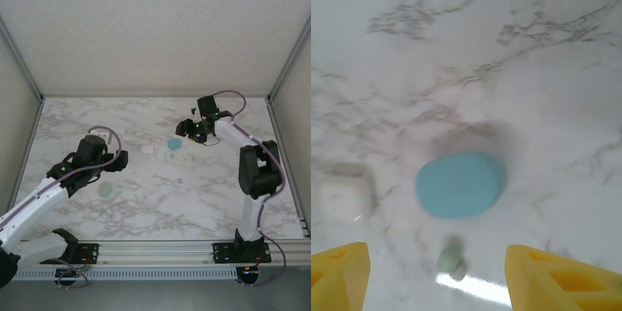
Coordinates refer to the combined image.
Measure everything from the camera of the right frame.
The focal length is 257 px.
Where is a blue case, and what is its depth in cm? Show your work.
Position in the image: (460, 184)
Opposite edges: (454, 155), (467, 216)
Span in the image = √((467 − 454)² + (216 − 155)²) = 62 px
Actual span ≈ 3.9 cm
Depth = focal length × actual span / span in the image = 257 × 3.9 / 62 = 16.2 cm
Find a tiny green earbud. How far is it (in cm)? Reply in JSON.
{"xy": [450, 261], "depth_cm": 18.4}
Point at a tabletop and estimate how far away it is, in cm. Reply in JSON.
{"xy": [566, 72], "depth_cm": 14.3}
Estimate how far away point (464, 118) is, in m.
0.179
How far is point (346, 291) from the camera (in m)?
0.072
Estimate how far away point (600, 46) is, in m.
0.133
